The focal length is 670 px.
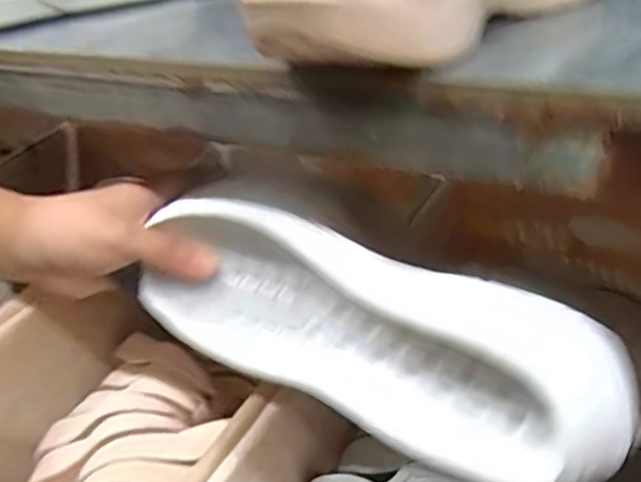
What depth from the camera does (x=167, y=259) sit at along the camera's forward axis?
1.384 ft

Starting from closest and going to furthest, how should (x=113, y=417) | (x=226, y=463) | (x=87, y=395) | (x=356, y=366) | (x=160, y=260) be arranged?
(x=356, y=366)
(x=160, y=260)
(x=226, y=463)
(x=113, y=417)
(x=87, y=395)

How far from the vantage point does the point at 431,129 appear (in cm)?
25.4

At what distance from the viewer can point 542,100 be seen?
21.9cm

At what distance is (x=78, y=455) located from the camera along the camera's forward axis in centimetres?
94.6

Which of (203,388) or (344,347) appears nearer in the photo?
(344,347)

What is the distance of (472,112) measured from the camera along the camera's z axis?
0.784 feet

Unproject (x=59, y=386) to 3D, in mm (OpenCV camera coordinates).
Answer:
(-362, 210, 1034)

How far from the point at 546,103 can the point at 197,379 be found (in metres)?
0.794

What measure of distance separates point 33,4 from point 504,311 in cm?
39.1

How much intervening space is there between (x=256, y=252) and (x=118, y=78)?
0.115 metres

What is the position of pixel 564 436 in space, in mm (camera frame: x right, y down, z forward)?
(107, 86, 276)

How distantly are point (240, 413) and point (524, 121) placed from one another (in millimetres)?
549

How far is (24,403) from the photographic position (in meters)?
1.006

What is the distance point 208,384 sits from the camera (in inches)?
36.74

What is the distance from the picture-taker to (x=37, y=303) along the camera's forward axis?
1053 millimetres

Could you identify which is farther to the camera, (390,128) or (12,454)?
(12,454)

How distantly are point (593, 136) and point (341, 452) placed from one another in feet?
2.108

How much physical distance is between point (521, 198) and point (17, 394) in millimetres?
742

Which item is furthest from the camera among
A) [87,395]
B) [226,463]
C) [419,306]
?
[87,395]

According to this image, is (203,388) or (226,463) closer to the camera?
(226,463)

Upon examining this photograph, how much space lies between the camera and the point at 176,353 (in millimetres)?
973

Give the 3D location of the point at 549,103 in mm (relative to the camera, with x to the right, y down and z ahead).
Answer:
(77, -47, 217)
